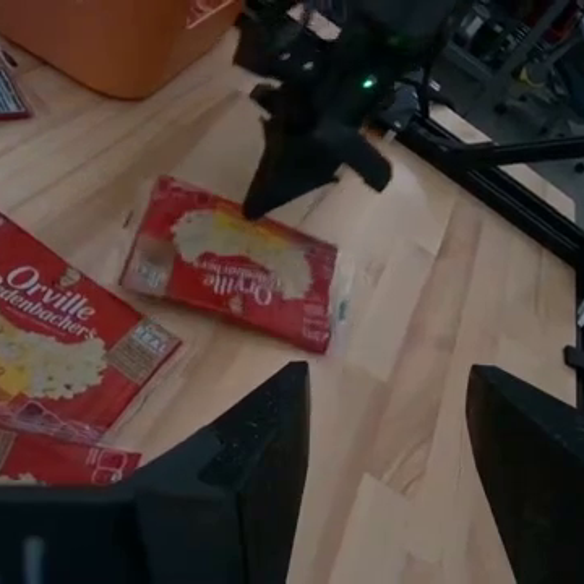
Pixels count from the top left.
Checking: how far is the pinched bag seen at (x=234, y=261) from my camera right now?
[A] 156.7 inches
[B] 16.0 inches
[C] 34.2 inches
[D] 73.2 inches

B

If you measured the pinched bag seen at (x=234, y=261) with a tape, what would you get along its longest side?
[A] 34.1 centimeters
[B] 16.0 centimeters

B

